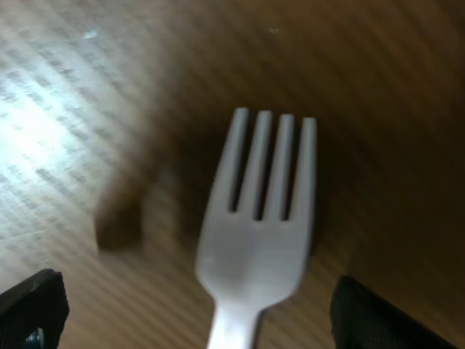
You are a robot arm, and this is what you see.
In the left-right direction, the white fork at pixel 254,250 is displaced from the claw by 0.015 m to the right.
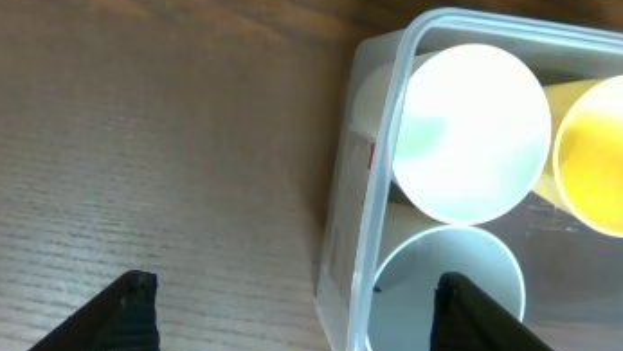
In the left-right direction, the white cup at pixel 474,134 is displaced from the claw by 0.085 m to the right.
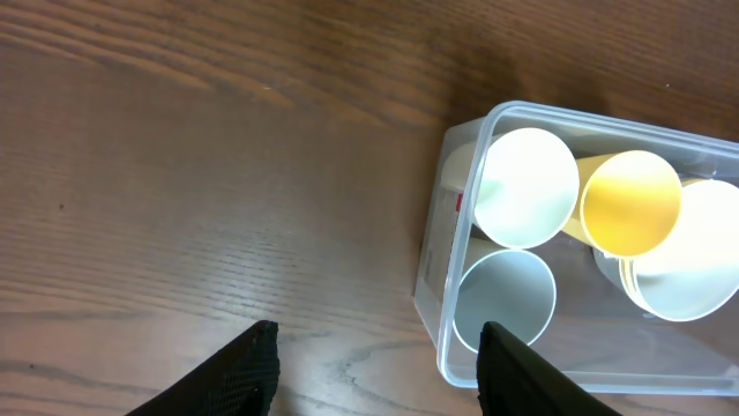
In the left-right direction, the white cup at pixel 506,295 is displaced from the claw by 0.105 m to the right.
